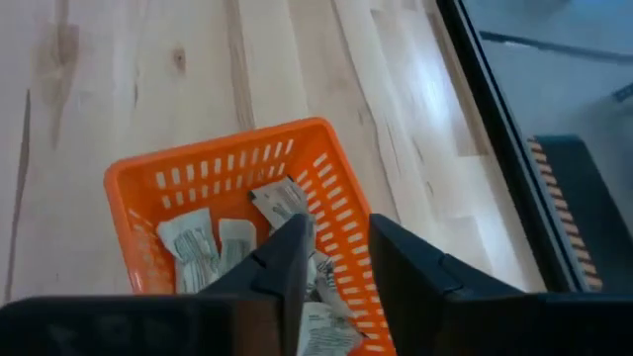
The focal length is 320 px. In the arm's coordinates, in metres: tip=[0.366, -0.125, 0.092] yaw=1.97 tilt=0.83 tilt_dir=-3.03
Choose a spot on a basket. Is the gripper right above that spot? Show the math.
Basket: at (185, 178)
Going straight down, the gripper lands at: (280, 271)
Gap right in the image ~ -0.060 m
Gap up in the image ~ 0.038 m
Image right, in the arm's axes = (cos(yaw), sin(yaw)) = (cos(1.97), sin(1.97)) = (-0.389, 0.921)
Image up, in the arm's axes = (-sin(yaw), cos(yaw)) = (-0.921, -0.389)
Move = gap right * image right + gap up * image up = -0.060 * (-0.389, 0.921) + 0.038 * (-0.921, -0.389) = (-0.012, -0.070) m
New position = tip + move = (0.366, -0.125) + (-0.012, -0.070) = (0.354, -0.195) m
Distance to move = sqrt((-0.012)**2 + (-0.070)**2) = 0.071 m
Lined up (within 0.02 m)? 0.071 >= 0.02, so no
